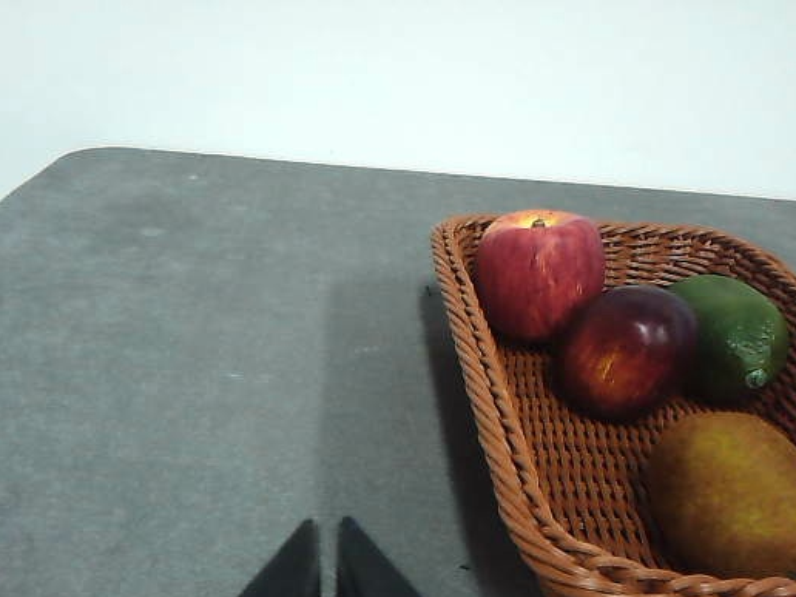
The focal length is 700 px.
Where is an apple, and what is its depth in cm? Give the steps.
Pixel: (539, 258)
Edges: (539, 210), (539, 341)
Span in pixels = 341 − 210 = 131 px
True span ≈ 7.2 cm
Distance from the camera = focal length × true span / span in pixels = 700 × 7.2 / 131 = 38.5 cm
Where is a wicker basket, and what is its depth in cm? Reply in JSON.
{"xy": [566, 469], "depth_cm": 31.1}
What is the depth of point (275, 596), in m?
0.09
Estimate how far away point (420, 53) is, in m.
0.66
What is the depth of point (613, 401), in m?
0.33
